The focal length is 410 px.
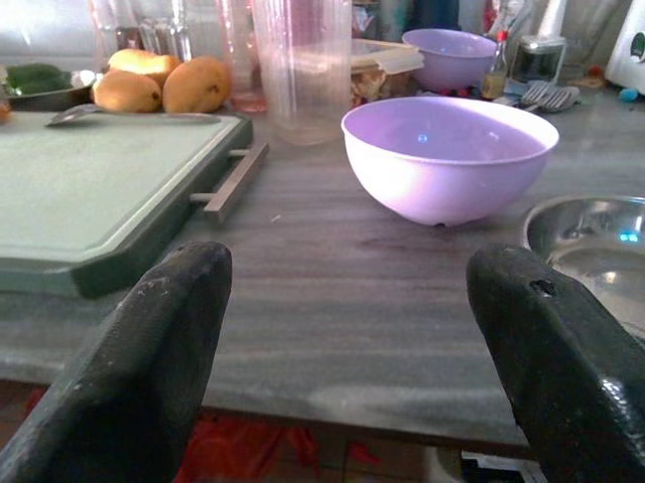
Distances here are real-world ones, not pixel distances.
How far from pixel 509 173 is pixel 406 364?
12.0cm

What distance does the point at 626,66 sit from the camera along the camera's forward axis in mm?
548

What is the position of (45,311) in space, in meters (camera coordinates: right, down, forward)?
(-0.148, 0.038, 0.214)

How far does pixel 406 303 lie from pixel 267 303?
0.074 metres

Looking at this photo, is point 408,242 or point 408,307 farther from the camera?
point 408,242

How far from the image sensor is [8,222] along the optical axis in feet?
0.839

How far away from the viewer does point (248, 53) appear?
51.7 cm

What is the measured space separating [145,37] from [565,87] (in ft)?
2.080

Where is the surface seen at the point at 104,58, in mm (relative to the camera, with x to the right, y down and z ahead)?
(-384, -317, 703)

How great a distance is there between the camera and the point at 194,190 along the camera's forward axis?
0.302 metres

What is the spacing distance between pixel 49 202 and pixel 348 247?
209mm

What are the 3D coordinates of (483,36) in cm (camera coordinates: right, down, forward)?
(24.9, -32.0, 63.2)

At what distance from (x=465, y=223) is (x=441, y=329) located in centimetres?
10.3

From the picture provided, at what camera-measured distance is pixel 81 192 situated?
0.292m

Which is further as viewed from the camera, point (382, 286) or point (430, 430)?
point (382, 286)

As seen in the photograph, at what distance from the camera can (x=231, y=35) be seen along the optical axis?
1.664 ft

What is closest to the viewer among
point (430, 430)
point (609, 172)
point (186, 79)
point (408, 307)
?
point (430, 430)

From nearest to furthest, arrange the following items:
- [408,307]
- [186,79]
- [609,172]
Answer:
[408,307], [609,172], [186,79]

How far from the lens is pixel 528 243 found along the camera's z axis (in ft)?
0.705

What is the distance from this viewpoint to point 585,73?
639mm

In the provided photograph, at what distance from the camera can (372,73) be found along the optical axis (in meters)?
0.466

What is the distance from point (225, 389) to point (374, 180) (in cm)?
14.7
